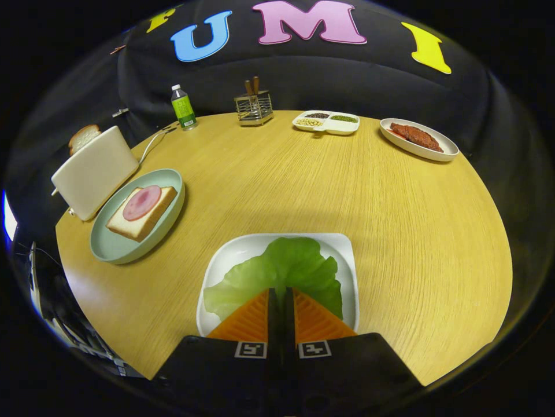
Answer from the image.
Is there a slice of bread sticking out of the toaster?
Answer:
Yes, a slice of bread is sticking out of the top of the toaster.
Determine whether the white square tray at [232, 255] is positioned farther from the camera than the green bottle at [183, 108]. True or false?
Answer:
False.
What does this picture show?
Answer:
A gripper reaches over a dish of lettuce on a table that also holds a toaster, a bottle, and several other dishes of food.
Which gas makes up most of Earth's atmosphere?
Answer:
Nitrogen makes up most of Earth's atmosphere.
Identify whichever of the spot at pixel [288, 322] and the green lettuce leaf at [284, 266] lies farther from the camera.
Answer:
The more distant is the green lettuce leaf at [284, 266].
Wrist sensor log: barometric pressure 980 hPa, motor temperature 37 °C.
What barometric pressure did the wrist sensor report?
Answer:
980 hPa
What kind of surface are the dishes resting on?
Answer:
They are resting on a light wood-grain tabletop.
